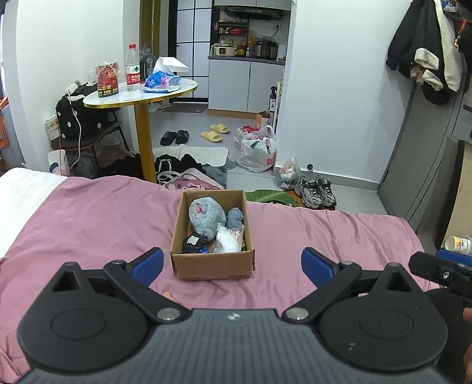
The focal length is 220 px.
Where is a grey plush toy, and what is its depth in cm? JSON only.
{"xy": [205, 212], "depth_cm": 49.5}
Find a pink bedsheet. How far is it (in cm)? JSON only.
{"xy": [92, 223], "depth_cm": 52.4}
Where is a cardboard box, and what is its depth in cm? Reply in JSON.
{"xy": [235, 265], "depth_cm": 39.4}
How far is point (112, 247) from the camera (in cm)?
47.3
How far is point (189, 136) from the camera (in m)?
2.068
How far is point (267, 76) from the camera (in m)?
2.164
